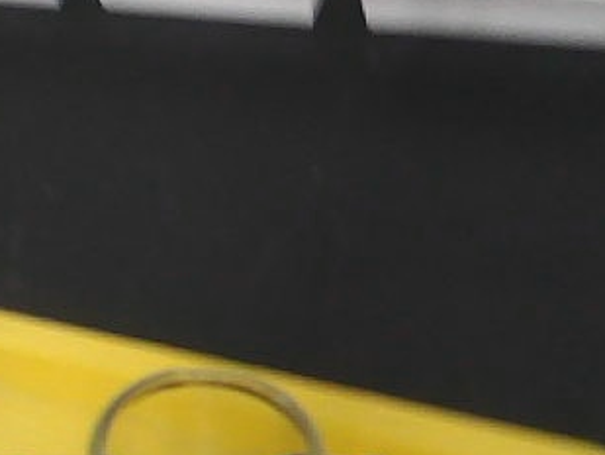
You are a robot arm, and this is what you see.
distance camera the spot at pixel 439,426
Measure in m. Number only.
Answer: 0.348
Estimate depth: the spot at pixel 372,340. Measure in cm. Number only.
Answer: 40.9
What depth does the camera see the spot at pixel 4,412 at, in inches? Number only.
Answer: 16.2
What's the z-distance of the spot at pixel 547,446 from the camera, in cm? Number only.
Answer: 34.1
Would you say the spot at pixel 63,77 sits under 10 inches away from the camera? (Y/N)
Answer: N
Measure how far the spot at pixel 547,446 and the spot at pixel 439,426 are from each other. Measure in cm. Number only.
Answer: 3.6
